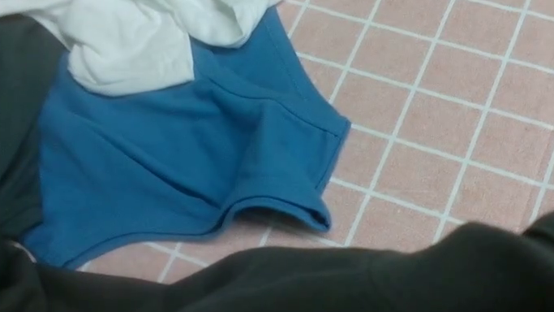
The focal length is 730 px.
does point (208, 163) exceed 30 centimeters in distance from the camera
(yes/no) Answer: yes
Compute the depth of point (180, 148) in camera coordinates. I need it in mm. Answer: 475
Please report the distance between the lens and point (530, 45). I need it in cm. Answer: 46.6
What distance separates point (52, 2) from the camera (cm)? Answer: 53.9
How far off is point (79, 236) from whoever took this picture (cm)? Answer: 46.8
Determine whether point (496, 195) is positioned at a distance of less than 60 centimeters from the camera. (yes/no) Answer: yes
